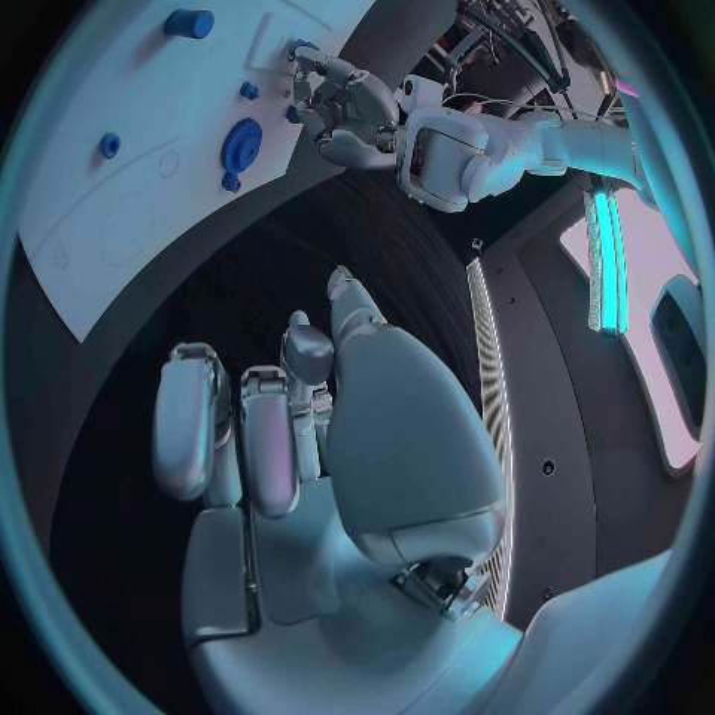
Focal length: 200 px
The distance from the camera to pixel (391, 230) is 1.3 m.
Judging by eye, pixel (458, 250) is 2.7 m from the camera.
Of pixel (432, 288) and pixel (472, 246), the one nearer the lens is pixel (432, 288).
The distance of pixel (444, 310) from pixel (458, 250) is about 1.8 m.
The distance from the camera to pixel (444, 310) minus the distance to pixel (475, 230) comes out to -1.0 m.
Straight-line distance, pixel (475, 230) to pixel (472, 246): 0.2 m.
